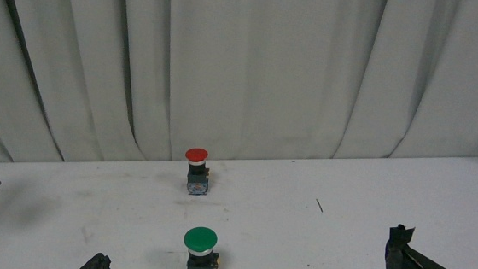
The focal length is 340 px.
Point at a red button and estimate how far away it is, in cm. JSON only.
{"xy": [194, 154], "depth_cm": 56.5}
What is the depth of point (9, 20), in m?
0.545
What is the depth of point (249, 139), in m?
0.666
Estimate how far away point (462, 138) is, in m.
0.664
